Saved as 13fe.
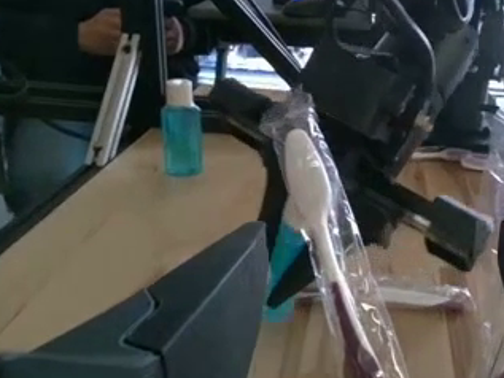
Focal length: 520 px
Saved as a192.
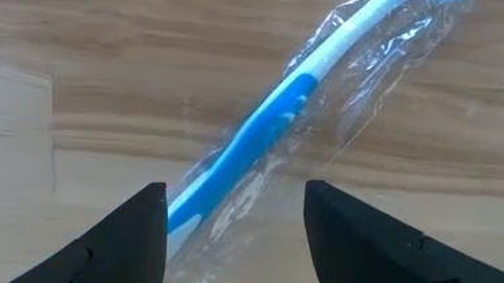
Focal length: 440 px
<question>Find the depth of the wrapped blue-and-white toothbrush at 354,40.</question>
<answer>11.6 cm</answer>
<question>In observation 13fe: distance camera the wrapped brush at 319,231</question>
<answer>17.7 cm</answer>
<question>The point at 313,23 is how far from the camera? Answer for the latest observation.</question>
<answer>11.4 cm</answer>
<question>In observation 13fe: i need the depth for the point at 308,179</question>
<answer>18.1 cm</answer>
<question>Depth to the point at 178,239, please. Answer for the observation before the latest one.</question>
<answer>41.5 cm</answer>
